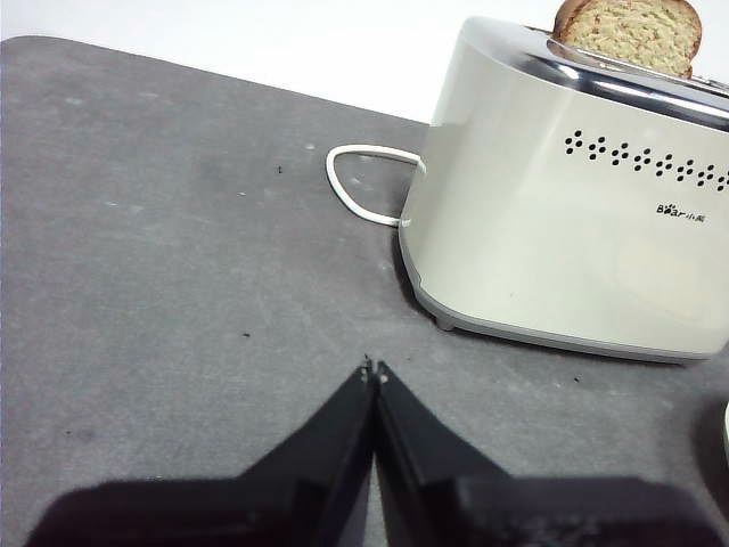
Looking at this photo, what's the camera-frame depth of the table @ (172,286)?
33.3 cm
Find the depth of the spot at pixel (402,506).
8.6 cm
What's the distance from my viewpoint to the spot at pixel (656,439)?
32.7 cm
